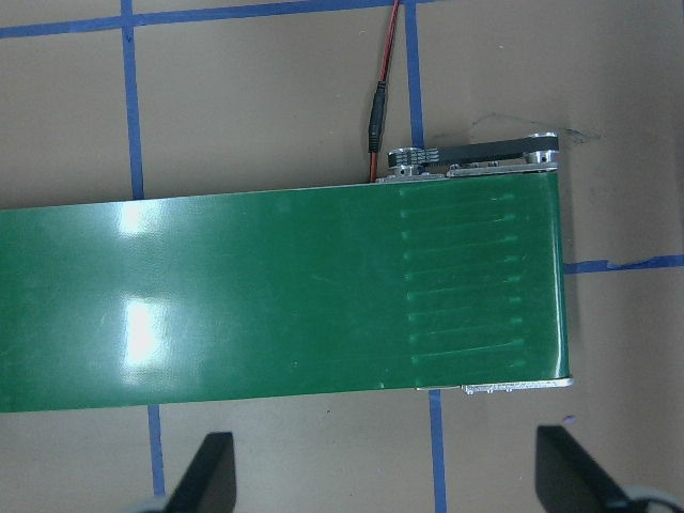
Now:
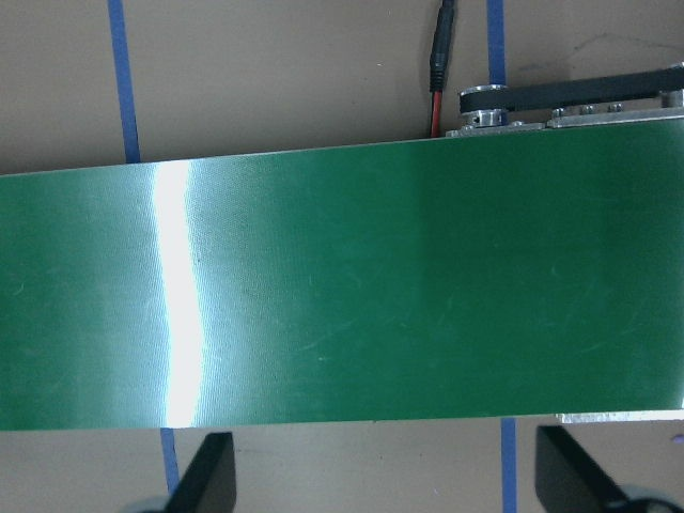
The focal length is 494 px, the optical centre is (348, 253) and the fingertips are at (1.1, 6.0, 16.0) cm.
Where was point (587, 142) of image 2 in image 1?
[472, 187]
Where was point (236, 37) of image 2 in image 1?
[224, 110]
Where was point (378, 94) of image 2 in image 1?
[330, 153]
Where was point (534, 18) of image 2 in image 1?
[443, 102]
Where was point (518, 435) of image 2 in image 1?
[444, 419]
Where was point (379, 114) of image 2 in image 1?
[331, 168]
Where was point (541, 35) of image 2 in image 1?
[448, 113]
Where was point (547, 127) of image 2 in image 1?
[446, 177]
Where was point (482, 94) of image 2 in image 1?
[403, 154]
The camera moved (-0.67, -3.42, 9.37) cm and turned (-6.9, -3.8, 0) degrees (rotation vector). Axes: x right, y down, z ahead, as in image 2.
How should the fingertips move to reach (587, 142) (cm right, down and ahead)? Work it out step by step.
Match in image 1: (472, 187)
Lens distortion: small
With the camera's turn undone = (472, 187) rotated by (6.9, 3.8, 0) degrees = (511, 123)
Parallax in x = 511 - 587 = -76 px
Pixels from centre = 511 - 348 = 163 px
Depth = (focal length * move right - pixels from centre * move ahead) / parallax = (494 * (-0.67) - 163 * 9.37) / (-76) = (-330.98 - 1527.31) / (-76) = -1858.29 / (-76) = 24.5 cm
Right of the camera = (x - centre x) * depth / focal length = (587 - 348) * 24.5 / 494 = 11.9 cm
Down from the camera = (y - centre y) * depth / focal length = (142 - 253) * 24.5 / 494 = -5.5 cm
Offset = (right, down, depth) - fingertips = (11.9, -5.5, 24.5) - (1.1, 6.0, 16.0) = (10.8, -11.5, 8.5) cm
Between the fingers? no
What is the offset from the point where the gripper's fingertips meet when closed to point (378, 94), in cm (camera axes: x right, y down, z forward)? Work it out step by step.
Match in image 1: (330, 153)
Lens distortion: small, but the parallax is too slight for a reliable depth
Depth by eye: about 31.5 cm
Right of the camera = (x - centre x) * depth / focal length = (378 - 348) * 31.5 / 494 = 1.9 cm
Down from the camera = (y - centre y) * depth / focal length = (94 - 253) * 31.5 / 494 = -10.1 cm
Offset = (right, down, depth) - fingertips = (1.9, -10.1, 31.5) - (1.1, 6.0, 16.0) = (0.8, -16.1, 15.5) cm
Between the fingers? no
